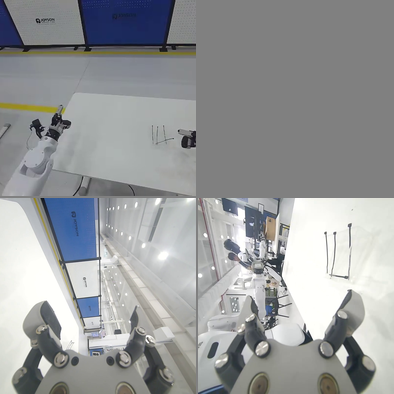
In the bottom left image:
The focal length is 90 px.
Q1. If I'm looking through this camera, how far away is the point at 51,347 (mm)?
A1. It's roughly 65 mm from the lens.

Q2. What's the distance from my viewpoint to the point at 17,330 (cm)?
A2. 20.6 cm, roughly.

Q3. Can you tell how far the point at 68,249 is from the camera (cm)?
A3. Its depth is about 170.4 cm.

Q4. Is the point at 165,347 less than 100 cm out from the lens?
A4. no

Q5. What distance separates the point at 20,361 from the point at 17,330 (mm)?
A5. It comes to 89 mm.

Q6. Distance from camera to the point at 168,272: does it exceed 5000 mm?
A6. no

